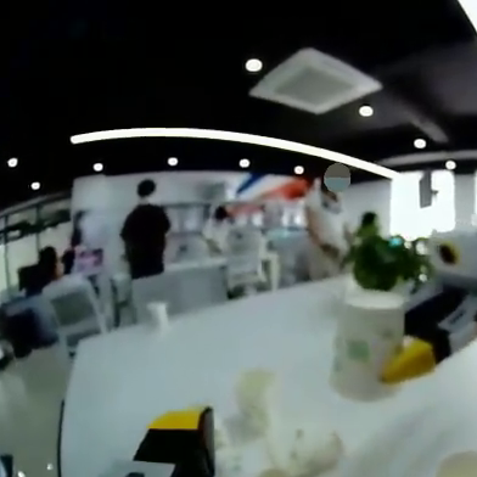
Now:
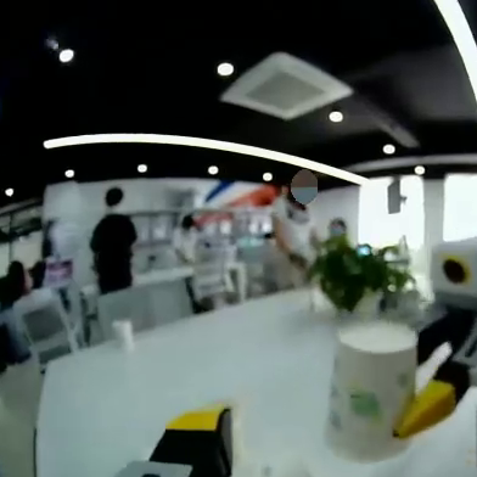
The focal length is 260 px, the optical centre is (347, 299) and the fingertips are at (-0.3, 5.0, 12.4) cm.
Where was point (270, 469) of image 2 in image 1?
[303, 432]
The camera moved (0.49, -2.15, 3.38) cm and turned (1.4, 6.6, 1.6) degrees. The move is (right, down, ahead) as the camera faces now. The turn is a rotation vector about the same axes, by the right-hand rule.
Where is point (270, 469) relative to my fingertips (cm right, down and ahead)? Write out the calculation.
Same point in image 1: (303, 432)
Lens distortion: too large to triangulate
Depth by eye ≈ 23.8 cm
Right of the camera ≈ -8.7 cm
Down from the camera ≈ 19.2 cm
From the fingertips = (right, down, depth) − fingertips = (-8.7, 19.2, 23.8) − (-0.3, 5.0, 12.4) = (-8.4, 14.2, 11.4) cm
Between the fingers? no
